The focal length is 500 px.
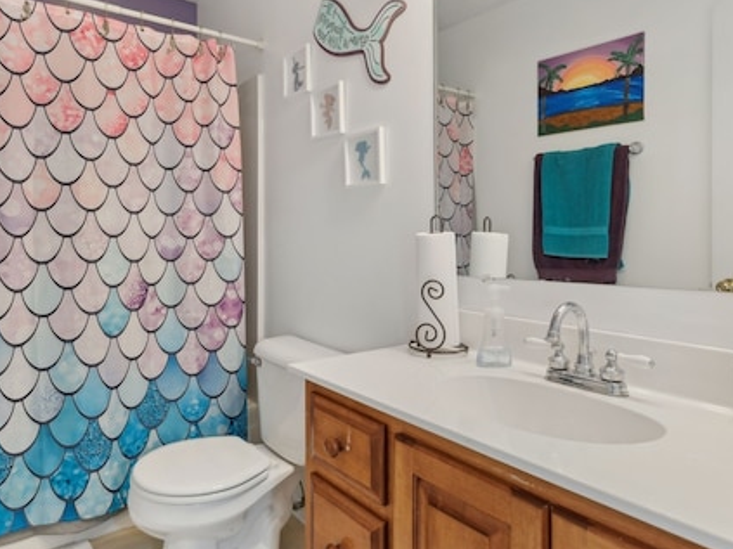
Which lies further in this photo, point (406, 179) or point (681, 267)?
point (406, 179)

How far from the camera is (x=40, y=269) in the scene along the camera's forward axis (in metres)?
1.62

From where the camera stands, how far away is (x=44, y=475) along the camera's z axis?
5.51 ft

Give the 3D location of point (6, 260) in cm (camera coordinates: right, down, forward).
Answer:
(-122, -5, 154)

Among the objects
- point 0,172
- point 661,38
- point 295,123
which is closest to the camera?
point 661,38

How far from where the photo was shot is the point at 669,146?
3.64 ft

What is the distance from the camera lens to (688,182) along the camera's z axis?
1.09m

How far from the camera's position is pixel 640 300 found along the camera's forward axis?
1176 millimetres

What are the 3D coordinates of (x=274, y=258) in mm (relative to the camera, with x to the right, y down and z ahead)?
(-419, -73, 2201)

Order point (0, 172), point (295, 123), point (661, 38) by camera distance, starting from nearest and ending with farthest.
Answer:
point (661, 38) → point (0, 172) → point (295, 123)

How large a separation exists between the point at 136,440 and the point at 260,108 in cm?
147

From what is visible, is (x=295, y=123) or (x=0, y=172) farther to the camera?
(x=295, y=123)

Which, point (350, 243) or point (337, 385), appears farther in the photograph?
point (350, 243)

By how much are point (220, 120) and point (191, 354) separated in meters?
0.97

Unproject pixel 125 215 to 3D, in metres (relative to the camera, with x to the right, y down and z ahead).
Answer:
(-0.91, -0.22, 1.77)

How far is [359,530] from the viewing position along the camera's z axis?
3.58 ft

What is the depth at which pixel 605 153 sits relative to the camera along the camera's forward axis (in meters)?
1.21

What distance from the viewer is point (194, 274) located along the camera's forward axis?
1.96 m

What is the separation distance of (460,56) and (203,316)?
134cm

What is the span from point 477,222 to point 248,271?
49.2 inches

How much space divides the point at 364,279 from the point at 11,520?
147cm

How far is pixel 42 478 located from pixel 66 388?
1.05ft

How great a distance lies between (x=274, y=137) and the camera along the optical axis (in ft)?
6.98
